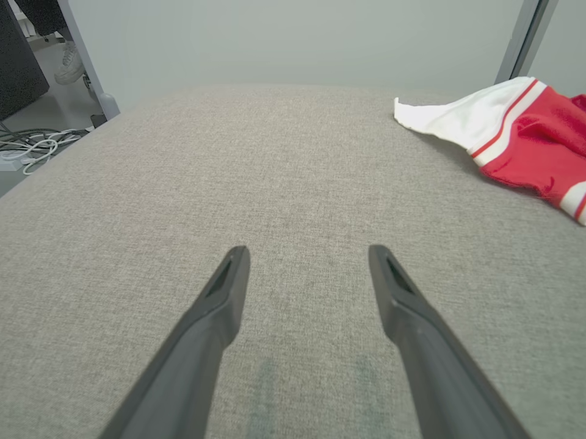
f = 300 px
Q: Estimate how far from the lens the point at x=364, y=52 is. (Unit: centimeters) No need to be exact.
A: 64 centimeters
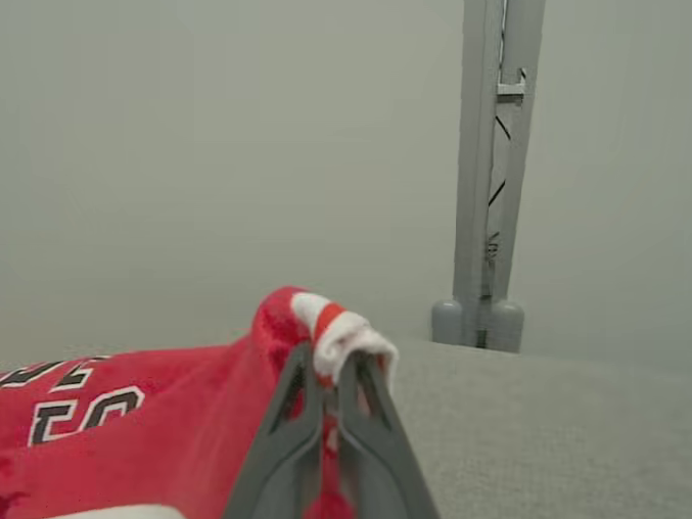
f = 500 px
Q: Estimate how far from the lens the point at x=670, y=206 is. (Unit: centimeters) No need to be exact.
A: 52 centimeters
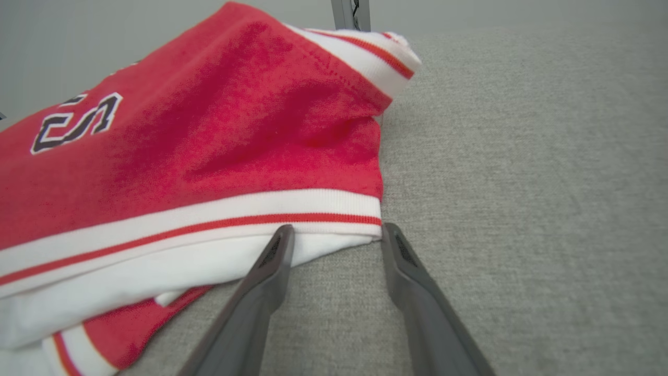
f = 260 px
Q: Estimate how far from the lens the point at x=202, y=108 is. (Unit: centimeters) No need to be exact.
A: 10 centimeters
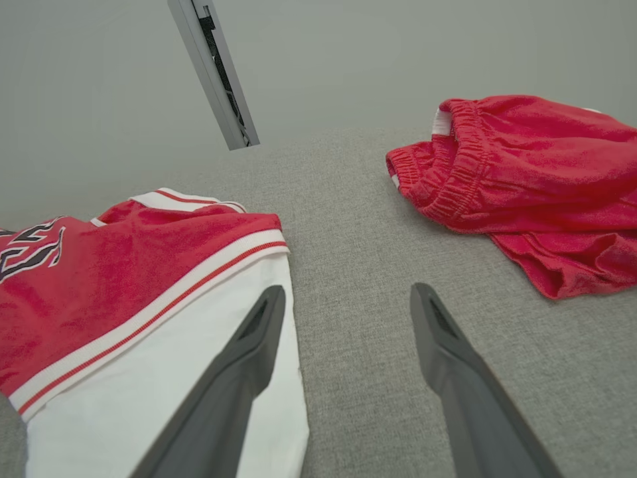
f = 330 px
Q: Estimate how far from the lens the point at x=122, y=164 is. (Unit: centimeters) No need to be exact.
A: 70 centimeters
